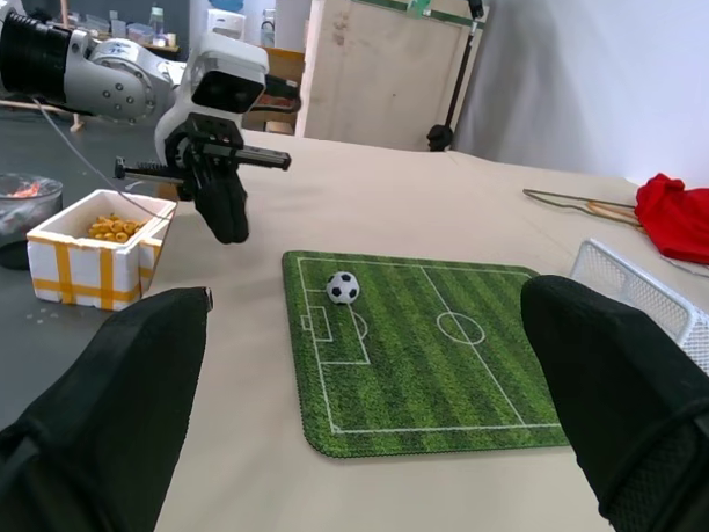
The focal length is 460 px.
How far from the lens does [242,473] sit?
19.0 cm

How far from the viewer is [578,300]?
0.083 meters

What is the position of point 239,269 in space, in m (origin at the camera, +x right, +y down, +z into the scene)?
(-0.086, 0.002, 0.339)

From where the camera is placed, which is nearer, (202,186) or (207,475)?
(207,475)

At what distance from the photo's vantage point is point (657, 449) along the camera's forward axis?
2.44 inches

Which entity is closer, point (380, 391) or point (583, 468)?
point (583, 468)

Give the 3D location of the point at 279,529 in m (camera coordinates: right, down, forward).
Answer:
(-0.029, 0.100, 0.172)

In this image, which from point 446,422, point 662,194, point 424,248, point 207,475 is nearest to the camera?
point 207,475

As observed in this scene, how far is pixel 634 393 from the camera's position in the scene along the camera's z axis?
2.59 inches

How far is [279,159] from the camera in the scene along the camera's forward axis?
37.1 centimetres

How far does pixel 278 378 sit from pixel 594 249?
0.274 m

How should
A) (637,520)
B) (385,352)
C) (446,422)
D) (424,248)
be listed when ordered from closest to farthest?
(637,520), (446,422), (385,352), (424,248)

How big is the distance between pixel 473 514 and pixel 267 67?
0.304 m

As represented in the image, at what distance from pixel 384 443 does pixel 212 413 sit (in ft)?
0.273

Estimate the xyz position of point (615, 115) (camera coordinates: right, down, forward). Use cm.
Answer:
(54.1, -31.2, 94.1)

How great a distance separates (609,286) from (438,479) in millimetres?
257

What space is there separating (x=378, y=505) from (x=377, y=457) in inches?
0.99

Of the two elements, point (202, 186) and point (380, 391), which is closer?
point (380, 391)

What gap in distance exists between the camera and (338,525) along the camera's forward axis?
0.177 meters

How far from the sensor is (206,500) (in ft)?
0.581

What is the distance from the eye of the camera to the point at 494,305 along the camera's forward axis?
354 millimetres

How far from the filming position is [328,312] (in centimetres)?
30.7

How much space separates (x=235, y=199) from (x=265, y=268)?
57 mm
